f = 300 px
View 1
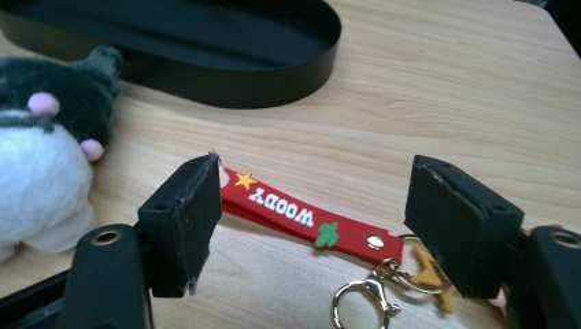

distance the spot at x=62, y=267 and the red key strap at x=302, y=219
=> 10.5 cm
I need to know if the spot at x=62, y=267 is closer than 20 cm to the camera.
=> yes
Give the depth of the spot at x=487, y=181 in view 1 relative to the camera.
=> 17.7 cm
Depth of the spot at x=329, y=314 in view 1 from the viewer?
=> 12.1 cm
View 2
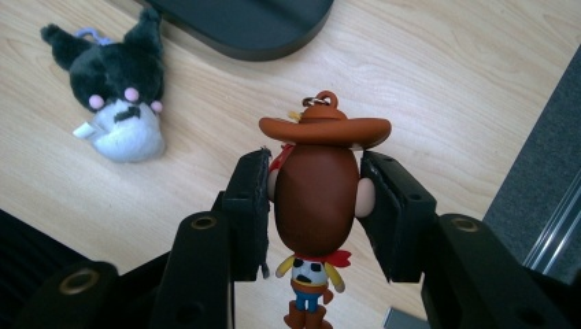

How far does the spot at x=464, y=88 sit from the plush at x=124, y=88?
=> 30.8 cm
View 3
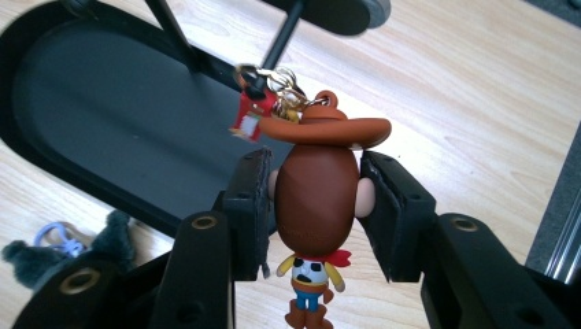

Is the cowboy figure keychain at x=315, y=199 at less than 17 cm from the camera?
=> yes
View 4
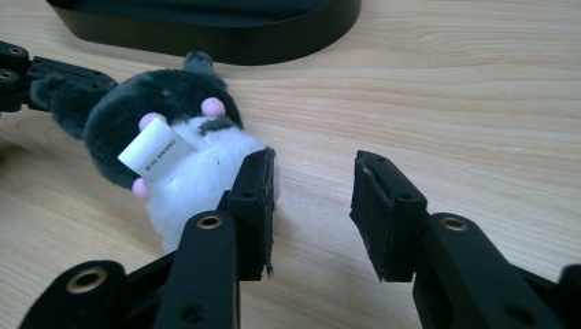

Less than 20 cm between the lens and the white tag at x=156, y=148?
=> yes
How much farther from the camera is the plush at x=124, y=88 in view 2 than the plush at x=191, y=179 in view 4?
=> 14.3 cm
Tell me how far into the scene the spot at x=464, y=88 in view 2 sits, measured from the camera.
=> 28.8 cm
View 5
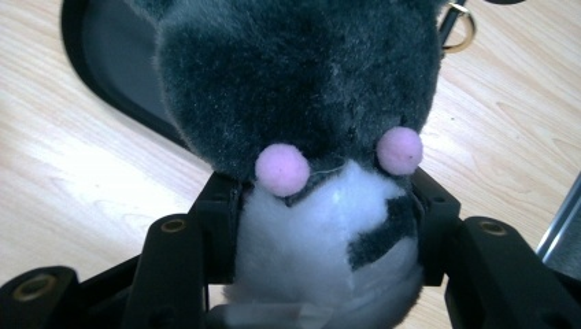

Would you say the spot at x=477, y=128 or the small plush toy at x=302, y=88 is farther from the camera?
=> the spot at x=477, y=128
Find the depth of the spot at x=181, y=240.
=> 6.8 cm
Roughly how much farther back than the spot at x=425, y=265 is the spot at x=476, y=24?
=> 22.2 cm
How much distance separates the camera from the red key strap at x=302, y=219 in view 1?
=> 14.2 cm
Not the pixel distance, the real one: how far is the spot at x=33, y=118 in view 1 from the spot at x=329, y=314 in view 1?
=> 14.1 cm
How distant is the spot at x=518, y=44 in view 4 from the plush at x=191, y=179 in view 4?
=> 22.1 cm
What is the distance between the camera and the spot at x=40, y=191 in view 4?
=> 17.2 cm
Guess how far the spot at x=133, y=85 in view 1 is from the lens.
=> 20.8 cm
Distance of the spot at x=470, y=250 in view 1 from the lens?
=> 7.1 cm
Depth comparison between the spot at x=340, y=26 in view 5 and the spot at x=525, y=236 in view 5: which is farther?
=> the spot at x=525, y=236 in view 5
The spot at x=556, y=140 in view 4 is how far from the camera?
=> 14.8 cm
